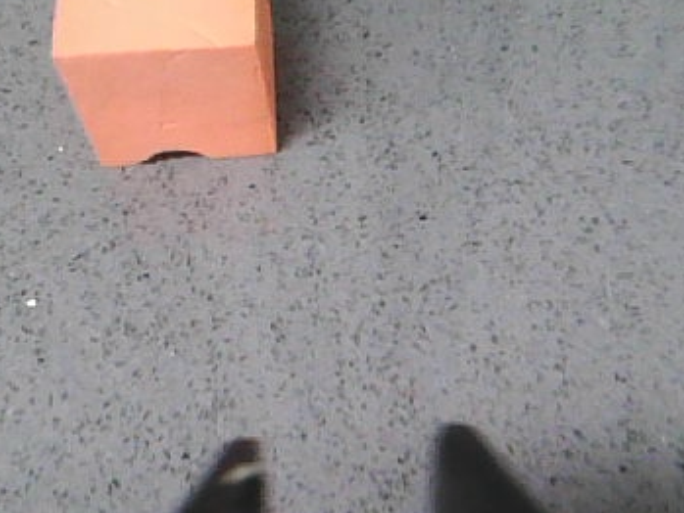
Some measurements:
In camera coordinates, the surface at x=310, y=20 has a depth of 37.1 centimeters.
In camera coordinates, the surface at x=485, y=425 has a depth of 29.2 centimeters.
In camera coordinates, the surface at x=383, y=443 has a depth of 29.0 centimeters.
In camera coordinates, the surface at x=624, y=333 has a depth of 30.6 centimeters.
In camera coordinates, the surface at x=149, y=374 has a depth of 30.2 centimeters.
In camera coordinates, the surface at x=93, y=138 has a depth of 32.2 centimeters.
